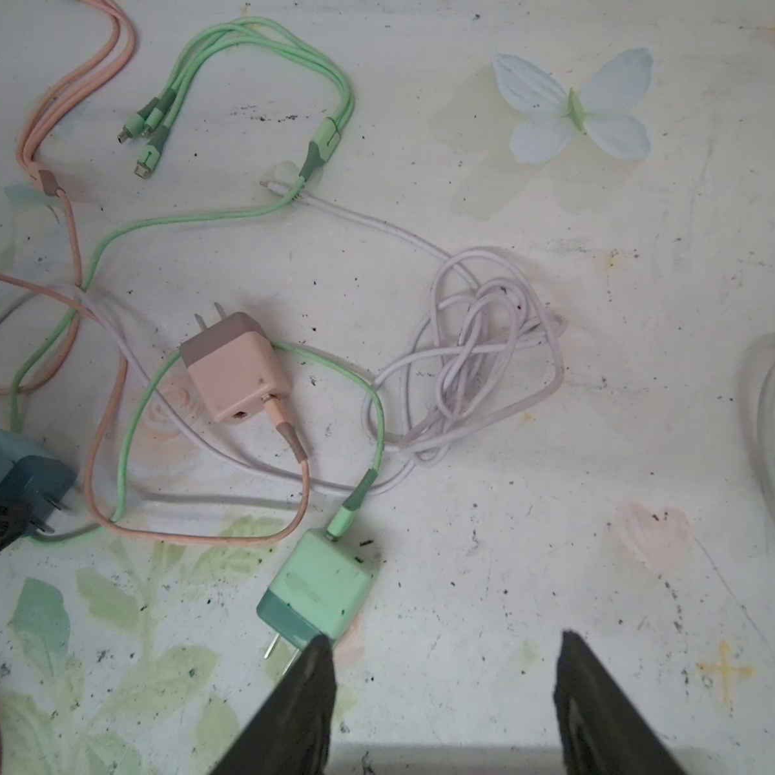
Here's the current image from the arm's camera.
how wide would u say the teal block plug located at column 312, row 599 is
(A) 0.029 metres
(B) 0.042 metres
(B) 0.042 metres
